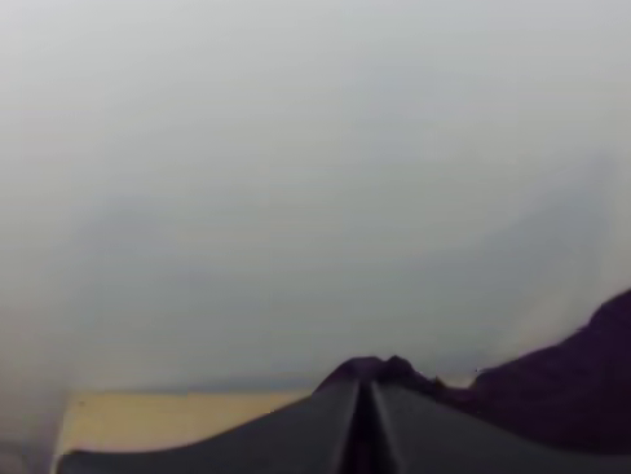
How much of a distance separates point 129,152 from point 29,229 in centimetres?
18.7

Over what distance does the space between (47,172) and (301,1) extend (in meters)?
0.373

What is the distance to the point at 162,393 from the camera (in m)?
0.671

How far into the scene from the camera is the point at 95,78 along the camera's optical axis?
0.460 metres

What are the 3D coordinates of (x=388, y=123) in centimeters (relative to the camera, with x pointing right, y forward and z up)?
(9.0, 54.7, 14.4)

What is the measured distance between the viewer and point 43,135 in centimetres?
47.5

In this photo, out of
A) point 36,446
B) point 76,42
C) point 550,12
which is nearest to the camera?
point 76,42

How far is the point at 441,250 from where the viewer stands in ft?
2.115

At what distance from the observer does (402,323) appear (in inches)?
27.30

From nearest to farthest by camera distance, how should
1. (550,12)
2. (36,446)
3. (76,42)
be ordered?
1. (76,42)
2. (550,12)
3. (36,446)

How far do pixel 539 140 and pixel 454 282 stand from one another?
25.9 cm

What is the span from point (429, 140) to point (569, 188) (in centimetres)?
26.8

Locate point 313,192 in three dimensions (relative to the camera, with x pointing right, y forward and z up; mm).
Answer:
(-3, 573, 57)

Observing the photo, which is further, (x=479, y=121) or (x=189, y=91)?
(x=479, y=121)

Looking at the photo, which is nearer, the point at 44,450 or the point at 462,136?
the point at 462,136

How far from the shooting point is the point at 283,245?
0.598 meters

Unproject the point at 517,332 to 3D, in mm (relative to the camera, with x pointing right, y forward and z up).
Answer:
(372, 751, -173)

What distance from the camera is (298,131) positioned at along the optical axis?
0.534m

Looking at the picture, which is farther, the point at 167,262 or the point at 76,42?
the point at 167,262

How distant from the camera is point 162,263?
579 millimetres

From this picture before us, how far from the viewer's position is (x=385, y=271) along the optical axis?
64.5 centimetres

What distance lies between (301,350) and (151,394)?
0.863ft

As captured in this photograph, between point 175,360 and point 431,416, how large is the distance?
2.127 feet
